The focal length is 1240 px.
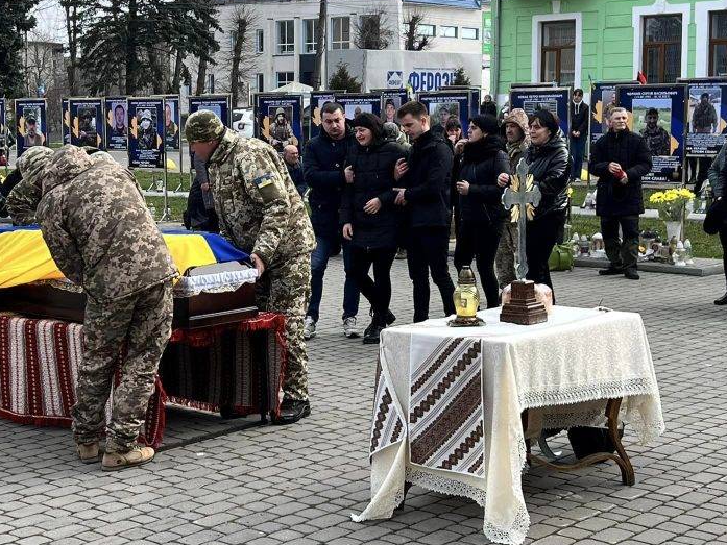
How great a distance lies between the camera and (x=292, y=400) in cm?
793

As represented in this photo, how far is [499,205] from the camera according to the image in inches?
413

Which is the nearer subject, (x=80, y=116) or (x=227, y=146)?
(x=227, y=146)

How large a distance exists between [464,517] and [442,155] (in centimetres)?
471

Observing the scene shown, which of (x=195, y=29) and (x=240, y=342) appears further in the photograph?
(x=195, y=29)

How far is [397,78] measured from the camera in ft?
196

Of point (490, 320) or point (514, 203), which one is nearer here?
point (490, 320)

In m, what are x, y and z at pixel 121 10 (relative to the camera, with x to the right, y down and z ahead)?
(-10.42, -11.27, 53.15)

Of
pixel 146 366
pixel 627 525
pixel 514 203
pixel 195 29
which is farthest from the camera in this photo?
pixel 195 29

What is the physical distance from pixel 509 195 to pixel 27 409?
3.82 m

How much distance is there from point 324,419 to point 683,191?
8864 mm

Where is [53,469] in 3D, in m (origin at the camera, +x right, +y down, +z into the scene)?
(-1.71, 1.09, 6.88)

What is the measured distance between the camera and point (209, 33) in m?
55.0

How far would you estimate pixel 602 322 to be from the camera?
240 inches

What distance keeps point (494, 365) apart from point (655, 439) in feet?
5.80

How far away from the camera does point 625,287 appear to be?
46.4ft

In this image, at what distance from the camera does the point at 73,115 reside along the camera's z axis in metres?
25.7

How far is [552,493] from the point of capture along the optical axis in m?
6.24

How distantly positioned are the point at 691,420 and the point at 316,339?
4065mm

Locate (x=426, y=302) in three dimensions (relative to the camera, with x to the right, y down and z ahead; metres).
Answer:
(0.52, 0.25, 10.46)

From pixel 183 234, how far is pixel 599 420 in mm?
2761

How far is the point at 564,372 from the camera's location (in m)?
5.83

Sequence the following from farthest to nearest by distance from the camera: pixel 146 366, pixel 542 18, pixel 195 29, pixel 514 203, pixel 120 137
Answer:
1. pixel 195 29
2. pixel 542 18
3. pixel 120 137
4. pixel 514 203
5. pixel 146 366
